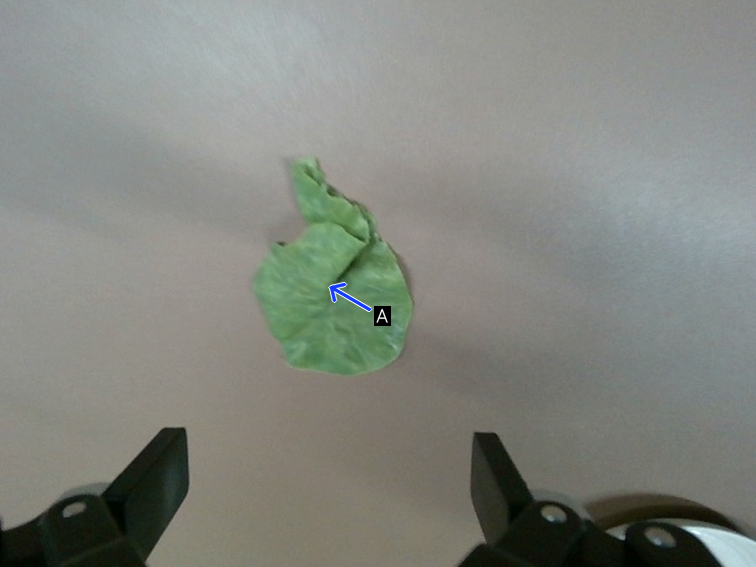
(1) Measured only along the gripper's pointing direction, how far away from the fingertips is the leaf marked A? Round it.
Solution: ~16 cm
